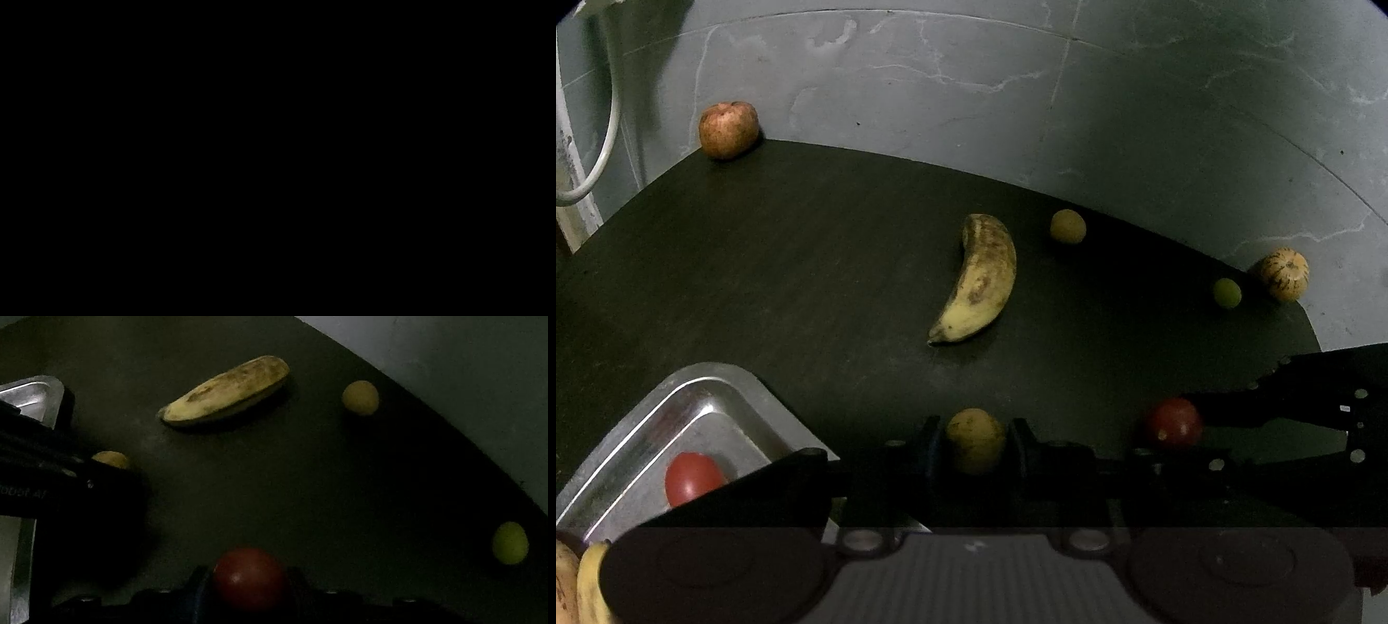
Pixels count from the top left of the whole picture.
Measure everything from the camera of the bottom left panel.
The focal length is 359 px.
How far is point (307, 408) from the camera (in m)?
0.260
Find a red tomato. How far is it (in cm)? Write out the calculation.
Position in the image: (250, 577)
Endpoints: (249, 548), (249, 612)
Size in the image = 612 - 548 = 64 px
True size: about 2.6 cm
Depth = focal length * true size / size in the image = 359 * 2.6 / 64 = 14.6 cm
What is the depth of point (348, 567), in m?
0.179
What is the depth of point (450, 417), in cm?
26.0
